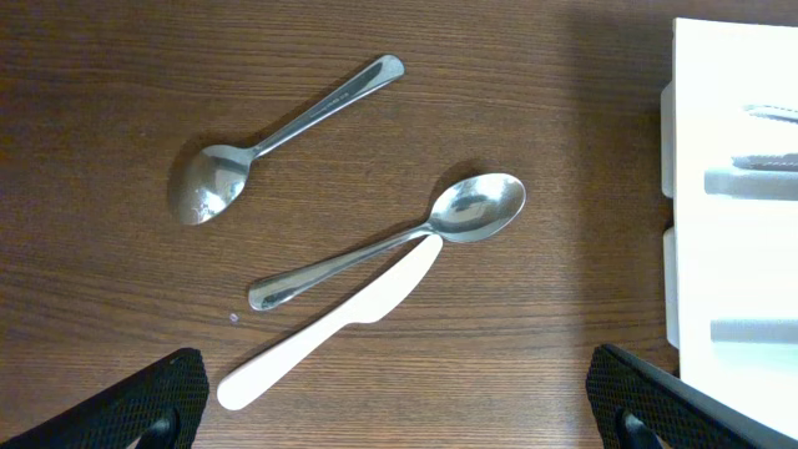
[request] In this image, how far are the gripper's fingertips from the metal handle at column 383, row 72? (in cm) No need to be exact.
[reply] 24 cm
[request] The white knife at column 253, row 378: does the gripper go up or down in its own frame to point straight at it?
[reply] Down
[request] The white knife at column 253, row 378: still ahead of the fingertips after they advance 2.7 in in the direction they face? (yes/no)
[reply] Yes
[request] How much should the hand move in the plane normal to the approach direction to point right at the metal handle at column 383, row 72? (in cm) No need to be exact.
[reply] 1 cm to the left, 4 cm up
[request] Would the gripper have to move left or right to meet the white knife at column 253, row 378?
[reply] Left
